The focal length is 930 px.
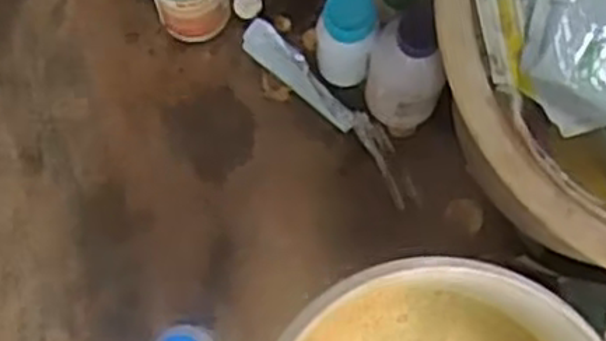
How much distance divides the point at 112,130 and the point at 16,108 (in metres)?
0.12

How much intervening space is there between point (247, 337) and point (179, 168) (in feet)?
0.71

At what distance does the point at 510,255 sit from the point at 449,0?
1.442 feet

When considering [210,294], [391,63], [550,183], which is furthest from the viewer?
[210,294]

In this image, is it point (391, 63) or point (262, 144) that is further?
point (262, 144)

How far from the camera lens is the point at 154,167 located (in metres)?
1.12

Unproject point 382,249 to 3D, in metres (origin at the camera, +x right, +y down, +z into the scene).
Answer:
(0.094, 0.094, 1.116)

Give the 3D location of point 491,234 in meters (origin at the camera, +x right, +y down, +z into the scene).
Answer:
(0.222, 0.075, 1.117)

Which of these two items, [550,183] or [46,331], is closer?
[550,183]

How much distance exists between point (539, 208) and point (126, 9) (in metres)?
0.62

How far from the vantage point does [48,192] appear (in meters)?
1.11

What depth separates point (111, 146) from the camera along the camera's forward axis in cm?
112.4

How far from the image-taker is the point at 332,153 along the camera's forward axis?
1.12 metres

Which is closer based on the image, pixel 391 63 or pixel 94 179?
pixel 391 63

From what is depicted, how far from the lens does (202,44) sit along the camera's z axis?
113.8 cm

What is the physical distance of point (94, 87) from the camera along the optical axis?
1.13 m

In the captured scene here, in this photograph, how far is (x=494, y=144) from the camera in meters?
0.74

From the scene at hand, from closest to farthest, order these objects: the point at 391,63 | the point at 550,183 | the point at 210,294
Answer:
the point at 550,183, the point at 391,63, the point at 210,294

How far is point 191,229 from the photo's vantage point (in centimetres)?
110.3

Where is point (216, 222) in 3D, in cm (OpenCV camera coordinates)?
(-10.3, 6.2, 110.3)

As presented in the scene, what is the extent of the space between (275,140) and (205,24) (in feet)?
0.54

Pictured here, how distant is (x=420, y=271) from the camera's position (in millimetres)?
777

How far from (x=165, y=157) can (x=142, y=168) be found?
3.2 cm
